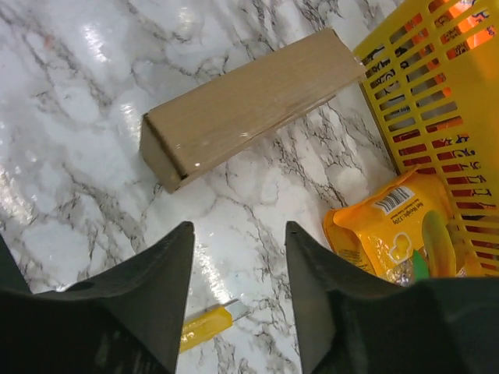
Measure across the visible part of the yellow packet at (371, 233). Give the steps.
Physical size ≈ 12.8 cm
Edges: (329, 241), (448, 220)
Size in pixels = √((448 − 329)² + (241 − 220)²) = 121 px
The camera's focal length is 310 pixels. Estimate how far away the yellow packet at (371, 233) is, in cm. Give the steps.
Distance from the camera = focal length × physical size / size in pixels = 310 × 12.8 / 121 = 32.8 cm
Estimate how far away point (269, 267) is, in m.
0.321
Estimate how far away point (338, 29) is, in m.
0.384
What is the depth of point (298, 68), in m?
0.239
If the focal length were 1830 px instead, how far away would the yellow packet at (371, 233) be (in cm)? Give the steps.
Distance from the camera = focal length × physical size / size in pixels = 1830 × 12.8 / 121 = 193.6 cm
